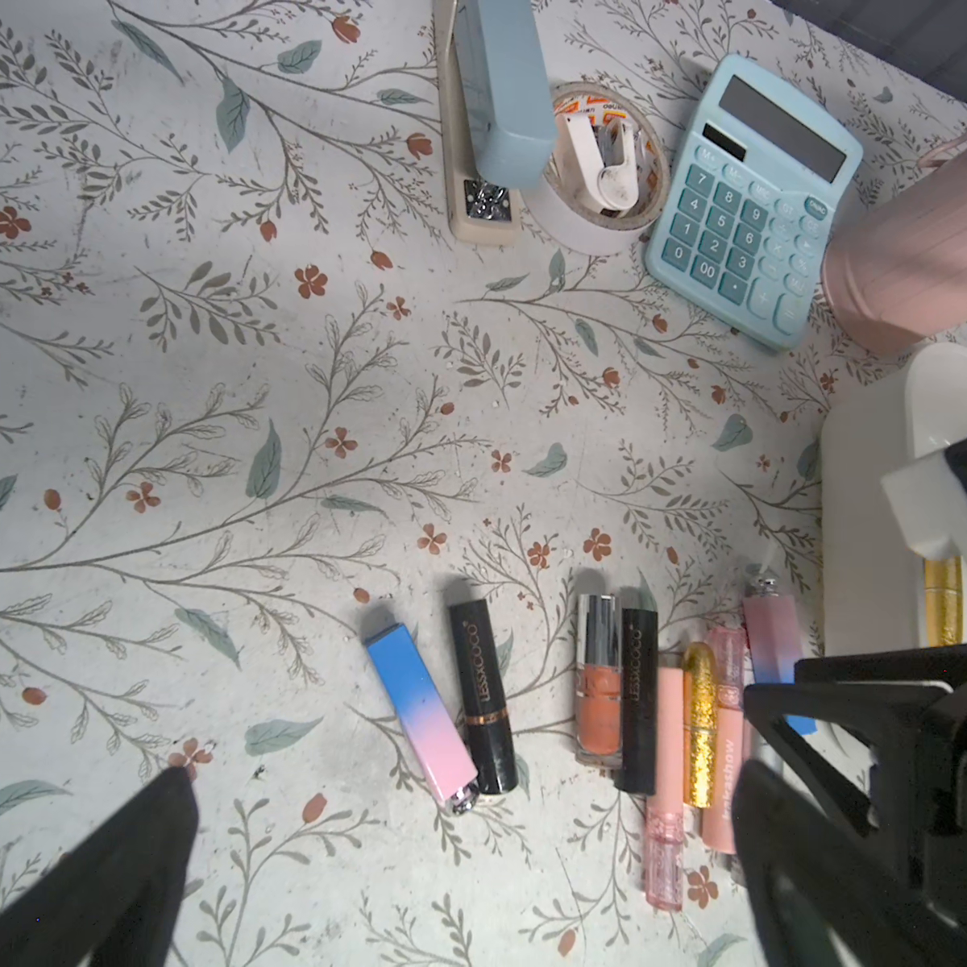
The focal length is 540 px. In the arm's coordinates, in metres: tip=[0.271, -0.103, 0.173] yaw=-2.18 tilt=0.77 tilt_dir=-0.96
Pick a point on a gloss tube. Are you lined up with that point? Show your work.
Gloss tube: at (392, 649)
Going straight down, the gripper lands at: (347, 692)
Gap right in the picture ≈ 0.016 m
Gap up in the picture ≈ 0.017 m
Picture right, in the arm's axes = (cos(yaw), sin(yaw)) = (cos(-2.18), sin(-2.18)) = (-0.572, -0.820)
Picture up, in the arm's axes = (-sin(yaw), cos(yaw)) = (0.820, -0.572)
Move = gap right * picture right + gap up * picture up = 0.016 * (-0.572, -0.820) + 0.017 * (0.820, -0.572) = (0.005, -0.023) m
Target = tip + move = (0.271, -0.103) + (0.005, -0.023) = (0.276, -0.126) m
Distance to move = sqrt(0.005^2 + (-0.023)^2) = 0.024 m
Lined up (within 0.02 m)? 0.024 >= 0.02, so no
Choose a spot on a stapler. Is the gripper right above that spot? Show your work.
Stapler: at (495, 95)
Going straight down, the gripper lands at: (347, 692)
Gap right in the picture ≈ 0.047 m
Gap up in the picture ≈ 0.249 m
Picture right, in the arm's axes = (cos(yaw), sin(yaw)) = (cos(-2.18), sin(-2.18)) = (-0.572, -0.820)
Picture up, in the arm's axes = (-sin(yaw), cos(yaw)) = (0.820, -0.572)
Move = gap right * picture right + gap up * picture up = 0.047 * (-0.572, -0.820) + 0.249 * (0.820, -0.572) = (0.177, -0.181) m
Target = tip + move = (0.271, -0.103) + (0.177, -0.181) = (0.448, -0.284) m
Distance to move = sqrt(0.177^2 + (-0.181)^2) = 0.253 m
Lined up (within 0.02 m)? 0.253 >= 0.02, so no
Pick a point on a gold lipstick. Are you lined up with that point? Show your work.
Gold lipstick: at (699, 656)
Going straight down, the gripper lands at: (347, 692)
Gap right in the picture ≈ 0.179 m
Gap up in the picture ≈ 0.011 m
Picture right, in the arm's axes = (cos(yaw), sin(yaw)) = (cos(-2.18), sin(-2.18)) = (-0.572, -0.820)
Picture up, in the arm's axes = (-sin(yaw), cos(yaw)) = (0.820, -0.572)
Move = gap right * picture right + gap up * picture up = 0.179 * (-0.572, -0.820) + 0.011 * (0.820, -0.572) = (-0.093, -0.153) m
Target = tip + move = (0.271, -0.103) + (-0.093, -0.153) = (0.178, -0.256) m
Distance to move = sqrt((-0.093)^2 + (-0.153)^2) = 0.179 m
Lined up (within 0.02 m)? 0.179 >= 0.02, so no
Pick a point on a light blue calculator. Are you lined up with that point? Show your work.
Light blue calculator: at (769, 159)
Going straight down, the gripper lands at: (347, 692)
Gap right in the picture ≈ 0.254 m
Gap up in the picture ≈ 0.304 m
Picture right, in the arm's axes = (cos(yaw), sin(yaw)) = (cos(-2.18), sin(-2.18)) = (-0.572, -0.820)
Picture up, in the arm's axes = (-sin(yaw), cos(yaw)) = (0.820, -0.572)
Move = gap right * picture right + gap up * picture up = 0.254 * (-0.572, -0.820) + 0.304 * (0.820, -0.572) = (0.104, -0.382) m
Target = tip + move = (0.271, -0.103) + (0.104, -0.382) = (0.375, -0.485) m
Distance to move = sqrt(0.104^2 + (-0.382)^2) = 0.396 m
Lined up (within 0.02 m)? 0.396 >= 0.02, so no
